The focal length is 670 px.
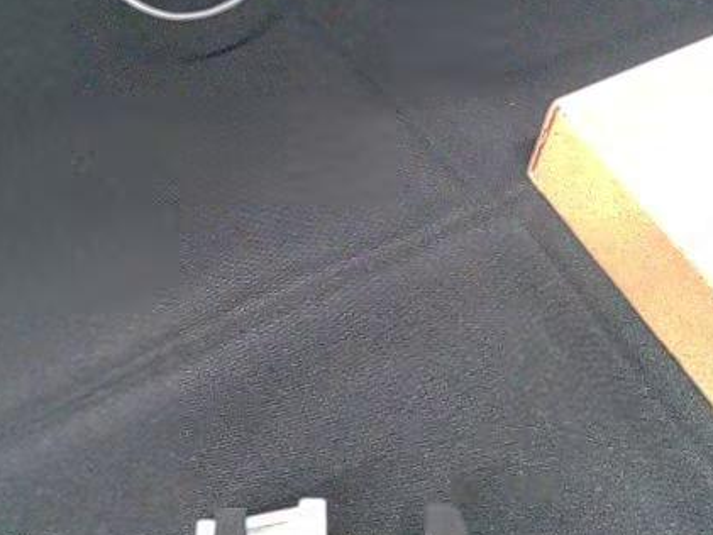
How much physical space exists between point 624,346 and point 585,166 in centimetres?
6.5

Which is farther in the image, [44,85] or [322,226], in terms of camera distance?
[44,85]

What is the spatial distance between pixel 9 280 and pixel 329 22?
0.618ft

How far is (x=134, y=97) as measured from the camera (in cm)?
29.4

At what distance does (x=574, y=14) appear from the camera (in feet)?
1.09

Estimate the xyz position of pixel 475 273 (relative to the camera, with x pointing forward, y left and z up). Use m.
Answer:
(0.256, -0.044, -0.002)

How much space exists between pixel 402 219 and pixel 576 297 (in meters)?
0.07

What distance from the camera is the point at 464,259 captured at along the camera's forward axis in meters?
0.26

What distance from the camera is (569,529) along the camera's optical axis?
211 millimetres

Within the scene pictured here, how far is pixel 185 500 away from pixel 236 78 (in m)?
0.19

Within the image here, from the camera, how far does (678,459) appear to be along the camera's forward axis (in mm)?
224

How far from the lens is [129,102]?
0.958 feet

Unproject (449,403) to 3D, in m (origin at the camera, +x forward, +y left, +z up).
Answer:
(0.229, -0.031, -0.046)

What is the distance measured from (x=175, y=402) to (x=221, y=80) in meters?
0.15

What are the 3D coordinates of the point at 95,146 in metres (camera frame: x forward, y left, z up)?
(0.279, 0.112, 0.052)

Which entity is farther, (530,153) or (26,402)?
(530,153)

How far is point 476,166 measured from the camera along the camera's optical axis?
282 millimetres

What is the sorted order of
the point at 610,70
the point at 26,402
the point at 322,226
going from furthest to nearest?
1. the point at 610,70
2. the point at 322,226
3. the point at 26,402

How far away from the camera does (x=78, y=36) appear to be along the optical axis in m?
0.31

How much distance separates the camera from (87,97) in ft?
0.96

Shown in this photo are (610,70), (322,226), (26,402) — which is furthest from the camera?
(610,70)

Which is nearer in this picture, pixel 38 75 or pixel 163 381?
pixel 163 381

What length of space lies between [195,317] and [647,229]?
0.515 feet
